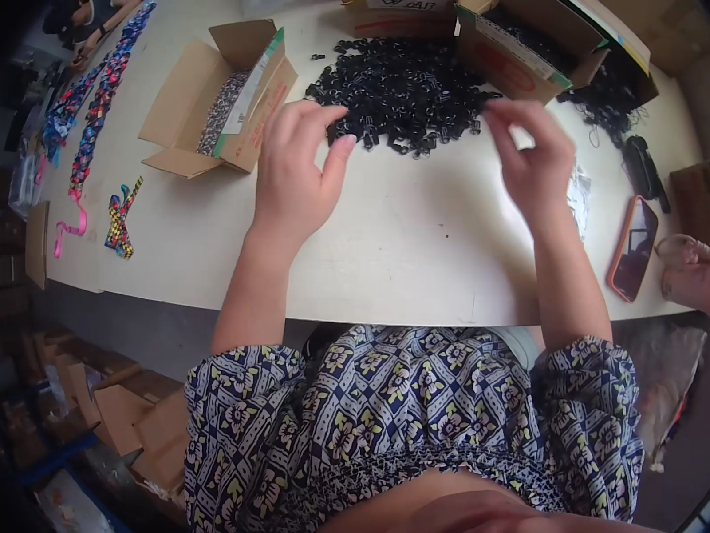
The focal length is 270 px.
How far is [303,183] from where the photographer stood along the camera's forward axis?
0.20 m

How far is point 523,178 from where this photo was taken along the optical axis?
0.597 ft

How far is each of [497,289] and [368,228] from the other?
17.9 centimetres

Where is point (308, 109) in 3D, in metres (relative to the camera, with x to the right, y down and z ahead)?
(-0.040, -0.126, 0.193)

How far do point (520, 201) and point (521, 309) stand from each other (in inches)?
6.65

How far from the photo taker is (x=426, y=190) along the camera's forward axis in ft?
1.04

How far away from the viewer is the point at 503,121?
0.18m

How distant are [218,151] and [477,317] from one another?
0.36 metres

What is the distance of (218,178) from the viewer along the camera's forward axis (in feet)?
1.20

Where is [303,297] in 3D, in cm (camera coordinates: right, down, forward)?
(-6.7, 3.9, 34.7)

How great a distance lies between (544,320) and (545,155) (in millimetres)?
206

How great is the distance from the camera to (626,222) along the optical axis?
25.7cm

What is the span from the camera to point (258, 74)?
0.24 metres

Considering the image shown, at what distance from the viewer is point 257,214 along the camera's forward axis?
229 mm

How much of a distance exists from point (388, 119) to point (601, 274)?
367 mm

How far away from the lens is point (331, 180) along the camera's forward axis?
21.8 cm

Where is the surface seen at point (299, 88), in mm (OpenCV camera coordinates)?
(-86, -260, 333)
